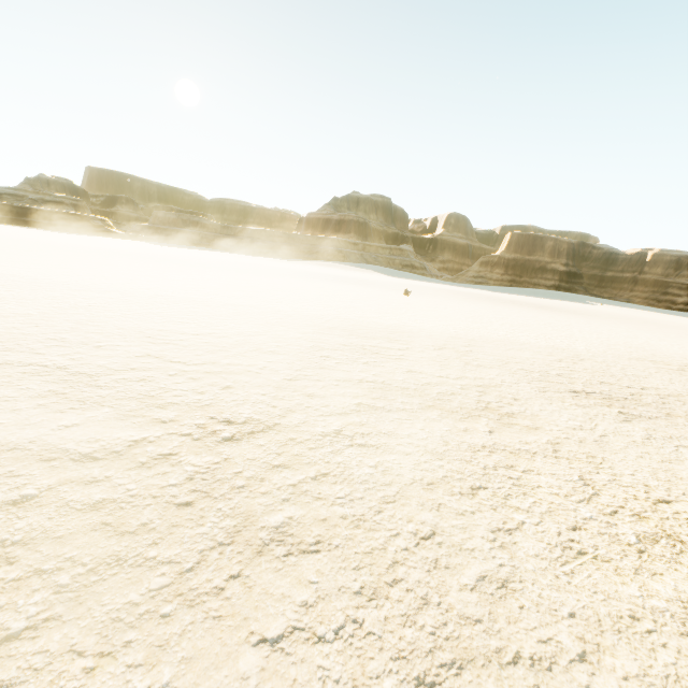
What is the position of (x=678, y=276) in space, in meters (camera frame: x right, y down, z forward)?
(72.16, -14.48, 74.12)

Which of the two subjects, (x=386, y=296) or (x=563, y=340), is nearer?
(x=563, y=340)

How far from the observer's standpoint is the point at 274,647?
133 centimetres

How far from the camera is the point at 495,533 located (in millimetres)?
2092

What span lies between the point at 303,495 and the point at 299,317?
269 inches

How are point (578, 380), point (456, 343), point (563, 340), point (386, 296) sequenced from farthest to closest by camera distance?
point (386, 296) > point (563, 340) > point (456, 343) > point (578, 380)

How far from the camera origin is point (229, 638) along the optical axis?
1.34 meters

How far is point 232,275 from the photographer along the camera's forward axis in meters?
19.8

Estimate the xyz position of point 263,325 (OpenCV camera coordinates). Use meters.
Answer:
(-1.70, -0.40, 7.28)

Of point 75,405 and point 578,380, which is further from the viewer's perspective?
point 578,380

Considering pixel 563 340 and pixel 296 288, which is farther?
pixel 296 288

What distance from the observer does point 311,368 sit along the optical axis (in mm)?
4816

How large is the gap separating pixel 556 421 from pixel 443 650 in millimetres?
3365

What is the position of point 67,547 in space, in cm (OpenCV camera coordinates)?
(-131, 97, 163)

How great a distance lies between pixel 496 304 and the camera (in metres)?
25.2

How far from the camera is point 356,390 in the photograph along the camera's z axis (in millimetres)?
4176

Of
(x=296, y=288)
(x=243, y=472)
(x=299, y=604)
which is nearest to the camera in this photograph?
(x=299, y=604)

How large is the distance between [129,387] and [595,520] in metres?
4.08

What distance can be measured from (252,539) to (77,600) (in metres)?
0.73

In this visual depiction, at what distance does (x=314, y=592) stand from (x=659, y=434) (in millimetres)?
4570

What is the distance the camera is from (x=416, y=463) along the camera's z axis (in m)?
2.75

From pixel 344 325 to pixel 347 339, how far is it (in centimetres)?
159

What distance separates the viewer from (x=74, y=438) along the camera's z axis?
8.18 feet
